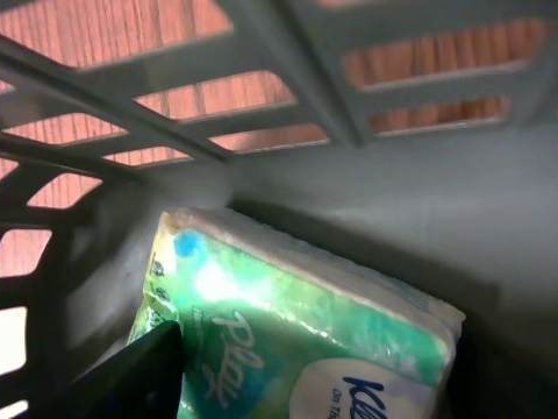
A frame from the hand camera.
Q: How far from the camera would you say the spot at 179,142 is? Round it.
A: 9 centimeters
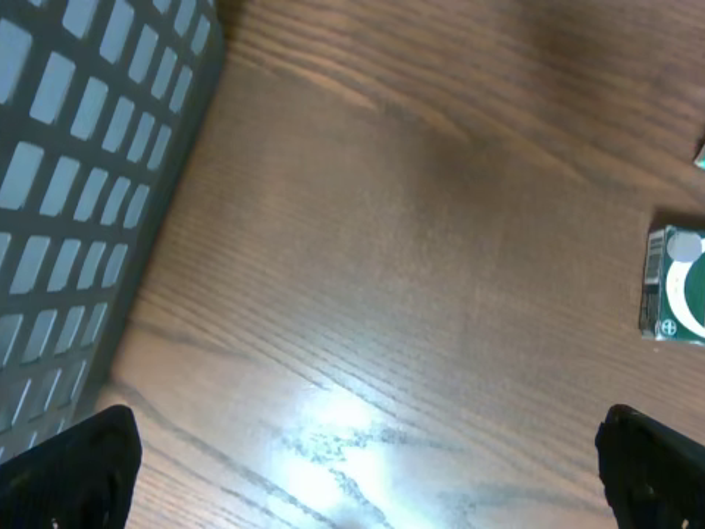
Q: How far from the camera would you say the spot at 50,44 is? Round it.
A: 17 centimeters
